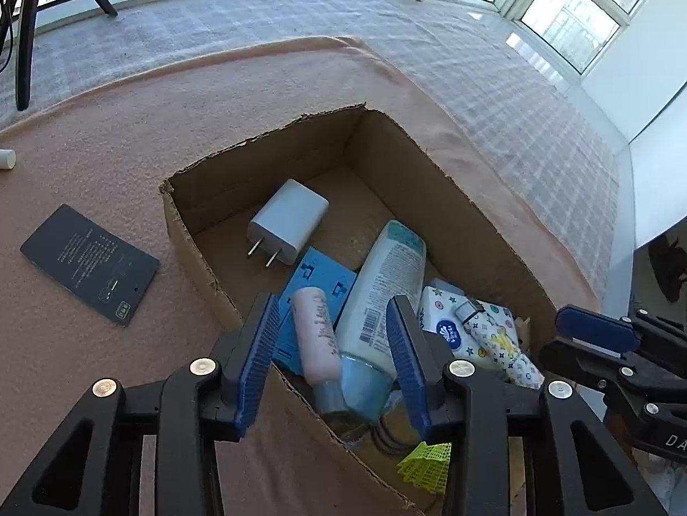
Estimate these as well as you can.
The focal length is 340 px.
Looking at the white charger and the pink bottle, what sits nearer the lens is the pink bottle.
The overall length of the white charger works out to 0.052 m.
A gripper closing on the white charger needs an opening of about 0.036 m.
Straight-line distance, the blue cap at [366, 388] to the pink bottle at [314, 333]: 0.042 m.
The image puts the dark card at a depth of 0.177 m.
